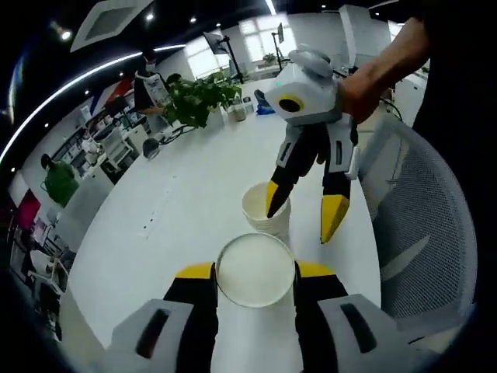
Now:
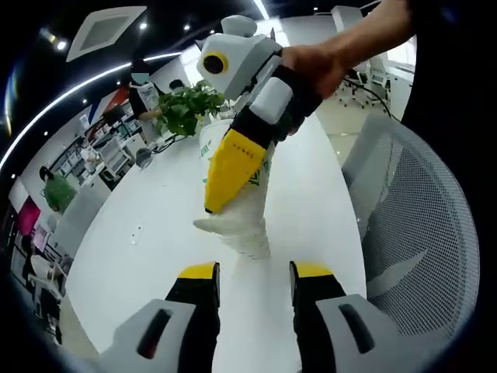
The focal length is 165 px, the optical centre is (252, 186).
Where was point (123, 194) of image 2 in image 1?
[129, 186]
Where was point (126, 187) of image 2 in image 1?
[132, 179]
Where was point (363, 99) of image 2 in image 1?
hidden
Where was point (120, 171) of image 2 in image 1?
[122, 162]
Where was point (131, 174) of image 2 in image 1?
[137, 165]
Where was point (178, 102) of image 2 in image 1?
[190, 93]
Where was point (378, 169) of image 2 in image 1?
[388, 167]
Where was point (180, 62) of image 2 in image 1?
[184, 54]
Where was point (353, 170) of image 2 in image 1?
[365, 166]
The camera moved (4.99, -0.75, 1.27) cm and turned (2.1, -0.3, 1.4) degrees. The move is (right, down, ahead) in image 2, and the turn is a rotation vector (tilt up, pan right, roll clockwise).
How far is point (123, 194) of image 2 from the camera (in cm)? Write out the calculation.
Match in image 1: (129, 186)
Lens distortion: too large to triangulate
Estimated depth ≈ 67.8 cm
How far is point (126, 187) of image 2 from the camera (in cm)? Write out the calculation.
Match in image 1: (132, 179)
Lens distortion: too large to triangulate
Estimated depth ≈ 72.7 cm
